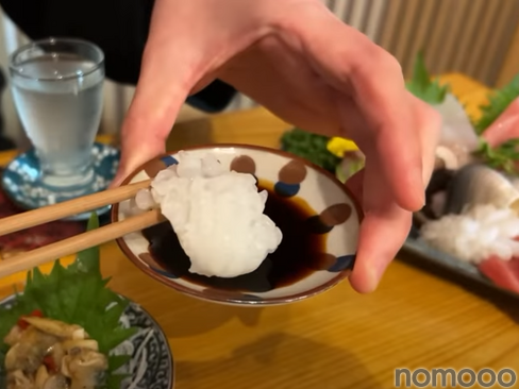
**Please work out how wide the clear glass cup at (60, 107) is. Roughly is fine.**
About 0.05m, judging by the image.

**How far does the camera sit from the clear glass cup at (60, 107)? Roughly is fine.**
The depth is 0.59m.

